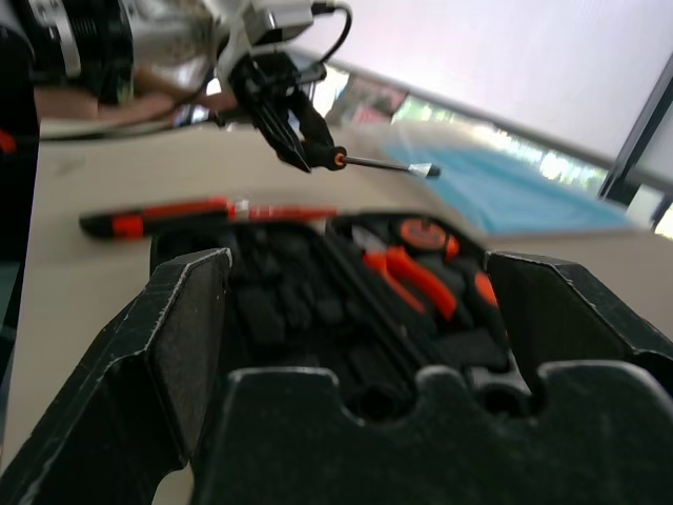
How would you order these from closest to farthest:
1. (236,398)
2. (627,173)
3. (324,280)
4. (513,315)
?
(236,398)
(513,315)
(324,280)
(627,173)

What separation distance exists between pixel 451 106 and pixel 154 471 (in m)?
1.128

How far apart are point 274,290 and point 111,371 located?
0.251 metres

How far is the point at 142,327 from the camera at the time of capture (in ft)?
0.197

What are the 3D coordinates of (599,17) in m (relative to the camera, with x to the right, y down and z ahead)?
(0.519, -0.453, 0.799)

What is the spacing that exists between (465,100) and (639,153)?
15.74 inches

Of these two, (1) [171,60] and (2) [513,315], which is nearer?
(2) [513,315]

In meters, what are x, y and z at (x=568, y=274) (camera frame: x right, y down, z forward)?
(0.041, 0.004, 0.072)

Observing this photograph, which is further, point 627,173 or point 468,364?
point 627,173

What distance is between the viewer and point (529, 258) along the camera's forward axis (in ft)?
0.272

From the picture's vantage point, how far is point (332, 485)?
40mm

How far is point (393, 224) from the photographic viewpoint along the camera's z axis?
0.416 metres

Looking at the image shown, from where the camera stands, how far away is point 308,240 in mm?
372

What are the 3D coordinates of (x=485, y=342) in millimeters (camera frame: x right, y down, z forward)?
(105, 62, 284)

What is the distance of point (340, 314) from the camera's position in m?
0.287

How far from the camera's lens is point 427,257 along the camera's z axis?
0.376 metres

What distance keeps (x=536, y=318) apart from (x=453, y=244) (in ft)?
1.070

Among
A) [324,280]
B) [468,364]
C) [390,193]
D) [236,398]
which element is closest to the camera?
[236,398]

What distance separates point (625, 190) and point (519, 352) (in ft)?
3.039

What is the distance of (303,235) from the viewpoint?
0.378 metres

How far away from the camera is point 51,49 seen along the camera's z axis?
29.2 centimetres

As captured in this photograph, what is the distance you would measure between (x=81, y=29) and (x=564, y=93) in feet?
2.930

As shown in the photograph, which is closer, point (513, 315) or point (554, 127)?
point (513, 315)
